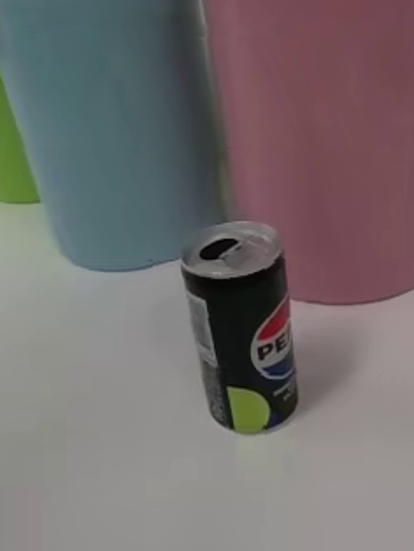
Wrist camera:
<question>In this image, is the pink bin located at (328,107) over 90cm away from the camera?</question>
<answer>nope</answer>
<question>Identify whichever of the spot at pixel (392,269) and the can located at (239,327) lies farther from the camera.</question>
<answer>the spot at pixel (392,269)</answer>
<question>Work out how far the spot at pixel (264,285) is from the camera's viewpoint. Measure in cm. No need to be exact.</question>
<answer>33cm</answer>
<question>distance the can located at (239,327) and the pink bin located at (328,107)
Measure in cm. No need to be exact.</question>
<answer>14cm</answer>
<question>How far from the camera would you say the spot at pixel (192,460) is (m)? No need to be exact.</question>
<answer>0.36m</answer>
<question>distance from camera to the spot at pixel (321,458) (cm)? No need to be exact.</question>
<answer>35cm</answer>
